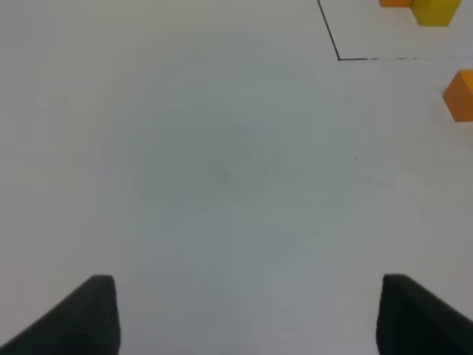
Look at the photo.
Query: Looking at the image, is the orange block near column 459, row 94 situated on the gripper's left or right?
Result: Pretty sure it's right.
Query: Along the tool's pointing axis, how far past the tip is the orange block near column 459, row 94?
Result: About 36.2cm along the axis.
